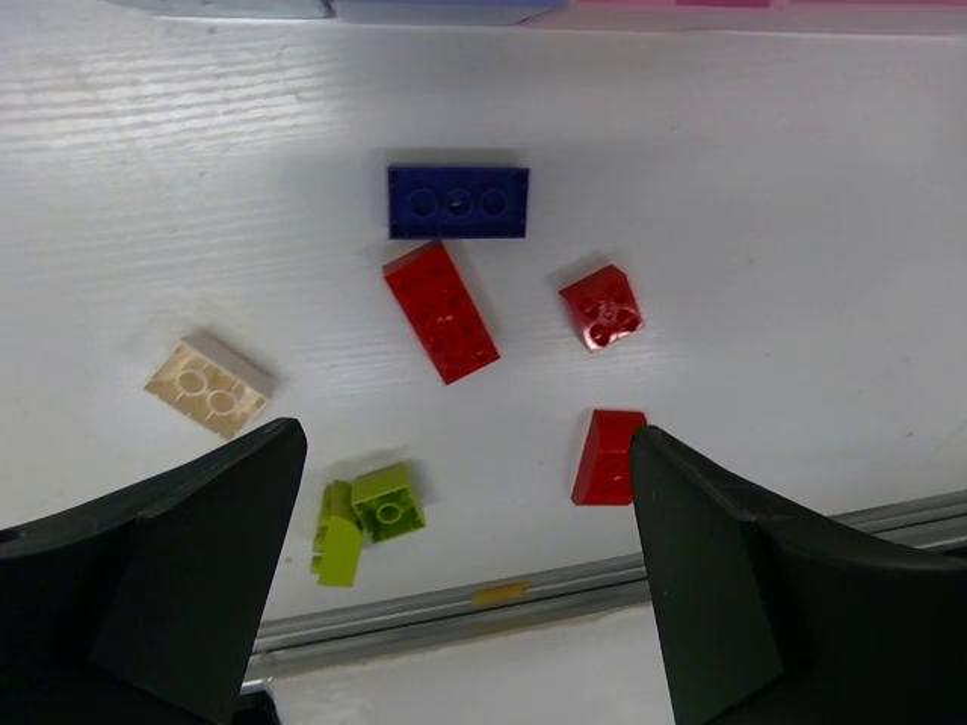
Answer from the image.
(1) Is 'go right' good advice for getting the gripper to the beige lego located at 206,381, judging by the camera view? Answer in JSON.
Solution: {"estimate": "no"}
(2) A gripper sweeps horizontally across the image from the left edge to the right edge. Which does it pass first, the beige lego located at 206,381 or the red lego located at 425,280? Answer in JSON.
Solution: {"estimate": "the beige lego"}
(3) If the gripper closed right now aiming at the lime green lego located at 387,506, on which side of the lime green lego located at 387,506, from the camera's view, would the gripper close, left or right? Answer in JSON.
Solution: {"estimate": "right"}
